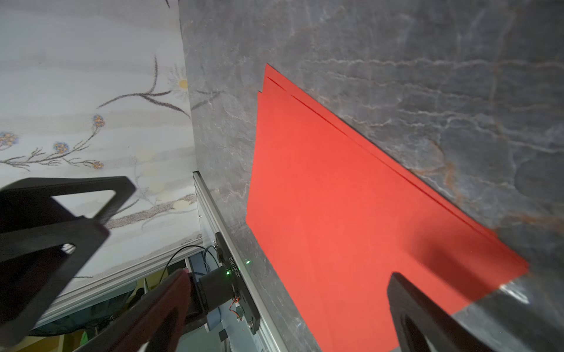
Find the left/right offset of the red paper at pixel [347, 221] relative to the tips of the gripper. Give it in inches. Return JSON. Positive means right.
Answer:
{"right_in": 1.6}
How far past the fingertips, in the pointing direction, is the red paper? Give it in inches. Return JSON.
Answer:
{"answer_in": 1.7}
